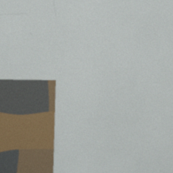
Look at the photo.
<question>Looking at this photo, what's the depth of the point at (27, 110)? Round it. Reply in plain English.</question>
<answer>In this image, the depth of the point at (27, 110) is roughly 22 centimetres.</answer>
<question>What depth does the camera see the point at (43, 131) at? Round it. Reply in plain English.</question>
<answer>The distance from the camera to the point at (43, 131) comes out to 22 centimetres.</answer>
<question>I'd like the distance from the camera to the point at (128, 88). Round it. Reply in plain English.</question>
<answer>Measured from the camera, the point at (128, 88) is 23 centimetres away.</answer>
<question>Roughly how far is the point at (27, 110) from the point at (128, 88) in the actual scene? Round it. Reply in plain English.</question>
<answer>A string stretched from the point at (27, 110) to the point at (128, 88) would measure 7 centimetres.</answer>
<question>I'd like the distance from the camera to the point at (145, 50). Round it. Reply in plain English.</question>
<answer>From the lens, the point at (145, 50) is about 23 centimetres away.</answer>
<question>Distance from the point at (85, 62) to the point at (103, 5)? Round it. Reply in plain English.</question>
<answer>The point at (85, 62) lies at a distance from the point at (103, 5) of about 4 centimetres.</answer>
